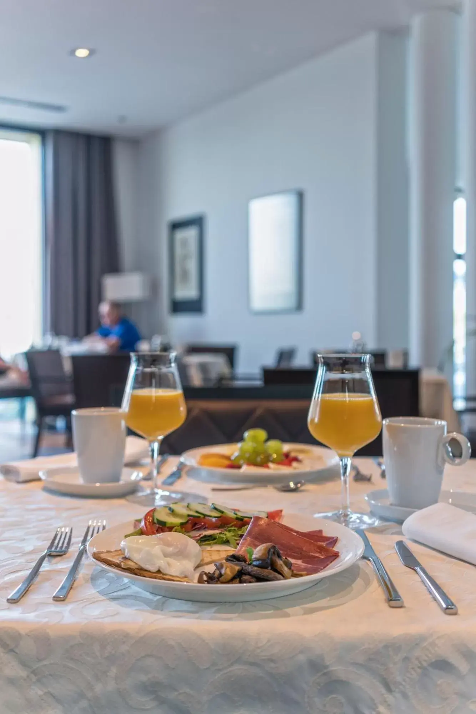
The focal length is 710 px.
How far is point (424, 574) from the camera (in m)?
0.71
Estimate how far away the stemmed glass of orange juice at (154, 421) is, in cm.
118.6
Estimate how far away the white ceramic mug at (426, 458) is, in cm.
98.7
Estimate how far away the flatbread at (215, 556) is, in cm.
74.1
